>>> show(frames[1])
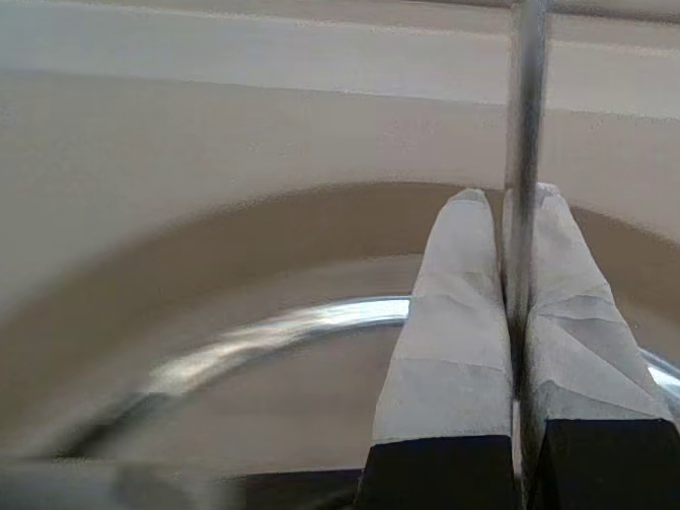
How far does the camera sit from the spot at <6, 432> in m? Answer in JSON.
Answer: {"answer_m": 0.177}
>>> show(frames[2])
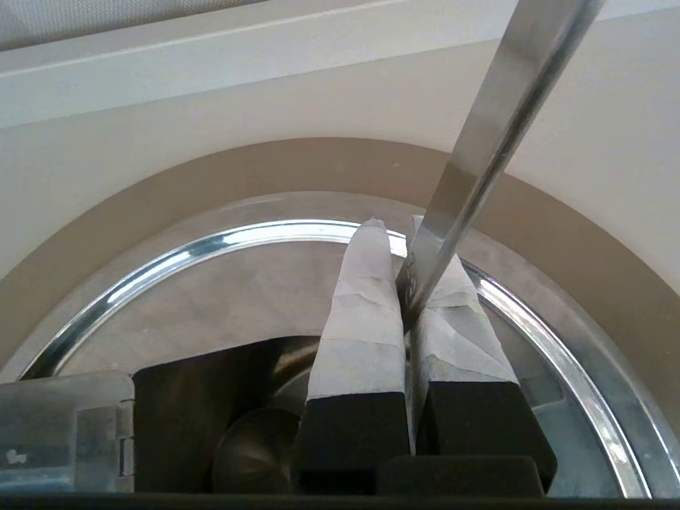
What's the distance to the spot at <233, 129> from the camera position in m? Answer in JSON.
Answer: {"answer_m": 0.198}
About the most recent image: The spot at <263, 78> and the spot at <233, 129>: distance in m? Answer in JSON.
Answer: {"answer_m": 0.029}
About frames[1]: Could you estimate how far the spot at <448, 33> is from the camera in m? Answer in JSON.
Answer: {"answer_m": 0.226}
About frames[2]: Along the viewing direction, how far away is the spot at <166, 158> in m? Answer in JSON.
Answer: {"answer_m": 0.196}
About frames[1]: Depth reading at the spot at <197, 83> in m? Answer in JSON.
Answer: {"answer_m": 0.247}
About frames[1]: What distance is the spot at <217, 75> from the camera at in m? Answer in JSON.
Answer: {"answer_m": 0.245}
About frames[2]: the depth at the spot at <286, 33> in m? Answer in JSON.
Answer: {"answer_m": 0.201}
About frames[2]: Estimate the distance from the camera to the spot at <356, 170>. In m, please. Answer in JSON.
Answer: {"answer_m": 0.177}
